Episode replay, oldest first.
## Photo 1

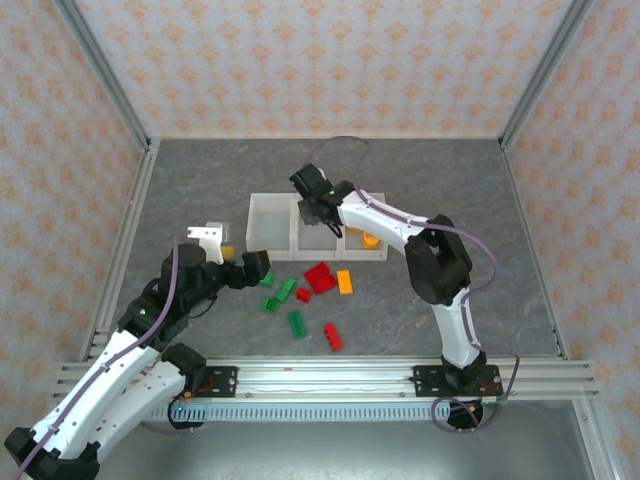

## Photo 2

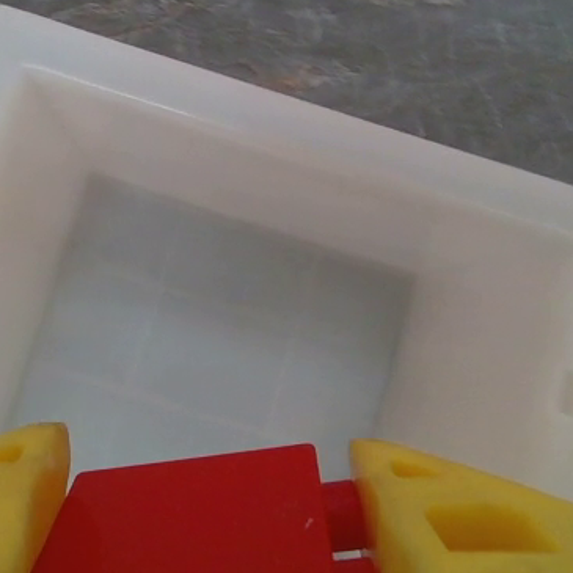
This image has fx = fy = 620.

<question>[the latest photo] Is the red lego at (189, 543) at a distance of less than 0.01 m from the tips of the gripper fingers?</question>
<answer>nope</answer>
